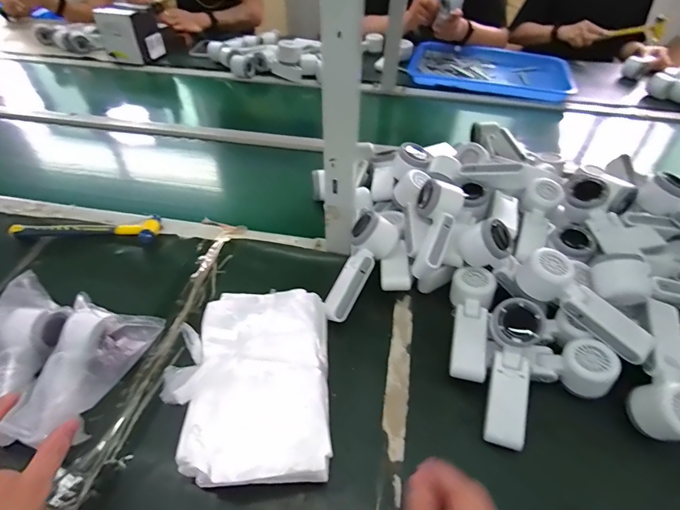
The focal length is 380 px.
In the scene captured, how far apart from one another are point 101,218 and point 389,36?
0.87 meters

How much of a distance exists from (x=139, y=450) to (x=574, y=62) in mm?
1694

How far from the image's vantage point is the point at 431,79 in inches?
45.17

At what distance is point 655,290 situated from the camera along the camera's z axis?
1.576 ft

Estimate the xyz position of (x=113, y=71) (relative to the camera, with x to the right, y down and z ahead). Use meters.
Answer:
(-0.730, -0.591, 1.236)

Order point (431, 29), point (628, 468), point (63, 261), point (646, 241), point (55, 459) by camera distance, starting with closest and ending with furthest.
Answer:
point (55, 459)
point (628, 468)
point (646, 241)
point (63, 261)
point (431, 29)

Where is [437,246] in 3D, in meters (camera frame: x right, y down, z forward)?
(0.133, -0.011, 0.527)

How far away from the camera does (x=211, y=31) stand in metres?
1.40

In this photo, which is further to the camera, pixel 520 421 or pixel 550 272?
pixel 550 272

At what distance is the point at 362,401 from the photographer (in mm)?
473

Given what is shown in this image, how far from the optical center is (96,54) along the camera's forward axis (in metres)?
1.29

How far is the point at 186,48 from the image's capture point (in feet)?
4.57

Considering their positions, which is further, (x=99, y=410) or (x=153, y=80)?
(x=153, y=80)

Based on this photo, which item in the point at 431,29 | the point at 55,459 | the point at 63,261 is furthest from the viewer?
the point at 431,29

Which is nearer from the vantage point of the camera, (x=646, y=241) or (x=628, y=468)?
(x=628, y=468)

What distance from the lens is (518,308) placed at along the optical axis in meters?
0.47

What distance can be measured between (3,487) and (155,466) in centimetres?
14.6

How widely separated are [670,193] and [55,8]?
2.04 metres

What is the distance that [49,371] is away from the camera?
445 mm

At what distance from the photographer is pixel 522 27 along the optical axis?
144.5 centimetres

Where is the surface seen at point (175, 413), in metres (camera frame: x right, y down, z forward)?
(-0.198, 0.190, 0.461)

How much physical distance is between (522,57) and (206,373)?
1361 mm

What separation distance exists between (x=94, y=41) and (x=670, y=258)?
65.44 inches
